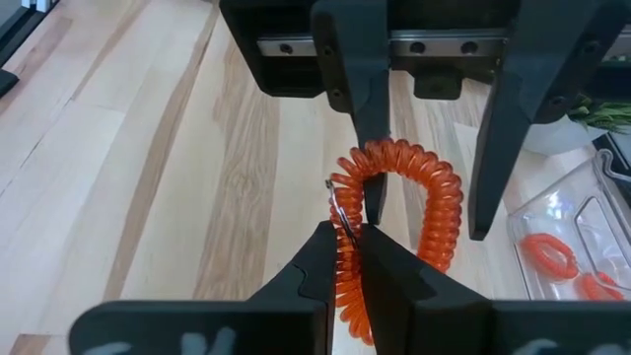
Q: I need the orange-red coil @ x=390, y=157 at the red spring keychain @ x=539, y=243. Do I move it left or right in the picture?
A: Right
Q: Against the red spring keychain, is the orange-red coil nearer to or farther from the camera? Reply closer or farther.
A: Closer
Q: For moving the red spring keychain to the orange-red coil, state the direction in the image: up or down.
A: Up
